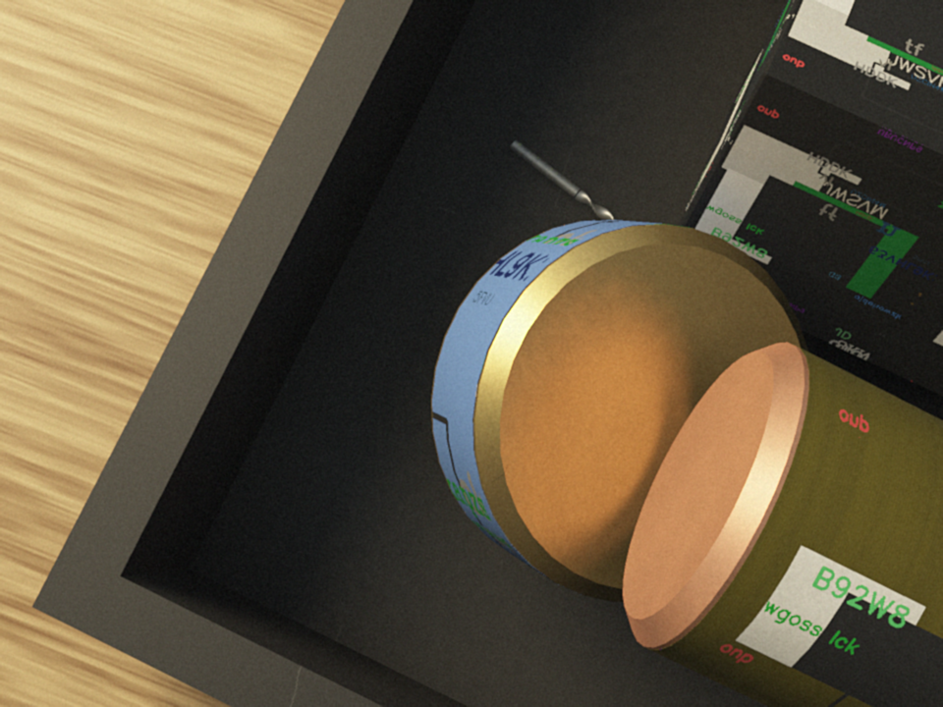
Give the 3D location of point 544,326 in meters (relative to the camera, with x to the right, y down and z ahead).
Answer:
(0.015, -0.006, 0.287)

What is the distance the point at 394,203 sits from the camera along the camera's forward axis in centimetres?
37.6

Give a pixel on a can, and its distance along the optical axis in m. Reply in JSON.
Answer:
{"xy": [589, 383], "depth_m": 0.293}

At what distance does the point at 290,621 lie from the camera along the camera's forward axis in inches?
14.03

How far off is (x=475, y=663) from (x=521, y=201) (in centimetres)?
12.5

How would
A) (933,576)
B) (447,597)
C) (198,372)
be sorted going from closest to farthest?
(933,576) < (198,372) < (447,597)

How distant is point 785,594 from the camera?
24.0cm

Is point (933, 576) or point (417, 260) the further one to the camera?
point (417, 260)

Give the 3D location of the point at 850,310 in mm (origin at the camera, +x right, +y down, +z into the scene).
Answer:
(90, -10, 327)

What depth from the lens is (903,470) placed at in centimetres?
24.5

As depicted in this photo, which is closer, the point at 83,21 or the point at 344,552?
the point at 344,552

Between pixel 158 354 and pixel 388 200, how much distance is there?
0.076 metres

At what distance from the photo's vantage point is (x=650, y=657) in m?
0.360

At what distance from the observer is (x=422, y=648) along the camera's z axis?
1.182 ft

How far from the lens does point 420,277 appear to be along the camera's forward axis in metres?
0.374

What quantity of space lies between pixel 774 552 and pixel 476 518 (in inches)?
3.51

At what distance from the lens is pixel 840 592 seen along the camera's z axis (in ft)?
0.786

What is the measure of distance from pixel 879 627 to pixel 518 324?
94 millimetres
